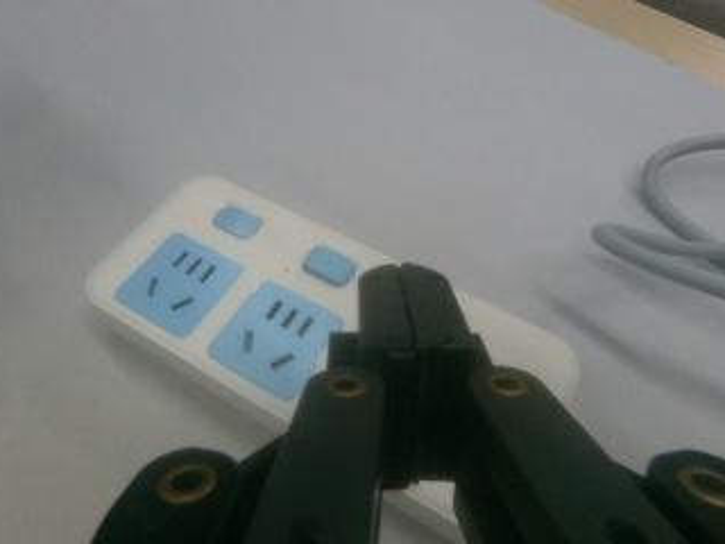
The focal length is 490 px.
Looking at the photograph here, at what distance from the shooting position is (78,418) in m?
0.177

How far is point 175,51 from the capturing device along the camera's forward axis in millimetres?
296

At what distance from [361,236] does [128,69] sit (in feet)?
0.597

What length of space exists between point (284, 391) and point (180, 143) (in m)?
0.160

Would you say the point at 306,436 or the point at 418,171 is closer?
the point at 306,436

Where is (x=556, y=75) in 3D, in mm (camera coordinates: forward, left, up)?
(294, -115, 117)

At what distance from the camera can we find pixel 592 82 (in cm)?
29.2

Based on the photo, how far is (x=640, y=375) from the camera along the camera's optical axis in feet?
0.635

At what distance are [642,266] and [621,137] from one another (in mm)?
118

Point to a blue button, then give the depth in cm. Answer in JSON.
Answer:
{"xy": [327, 264], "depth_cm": 17.9}

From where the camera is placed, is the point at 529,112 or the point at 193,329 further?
the point at 529,112

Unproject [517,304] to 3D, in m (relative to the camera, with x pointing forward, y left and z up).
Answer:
(0.208, -0.065, -0.014)

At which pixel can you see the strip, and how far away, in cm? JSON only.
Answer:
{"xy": [214, 295], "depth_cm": 17.2}

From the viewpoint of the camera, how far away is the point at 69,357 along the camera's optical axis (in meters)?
0.189

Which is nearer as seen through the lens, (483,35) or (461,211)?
(461,211)

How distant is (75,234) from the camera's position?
0.220 m

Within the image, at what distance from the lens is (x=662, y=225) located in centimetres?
23.5

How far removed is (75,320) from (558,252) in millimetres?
209

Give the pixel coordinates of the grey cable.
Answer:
(719, 250)

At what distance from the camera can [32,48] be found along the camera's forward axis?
29.2 cm
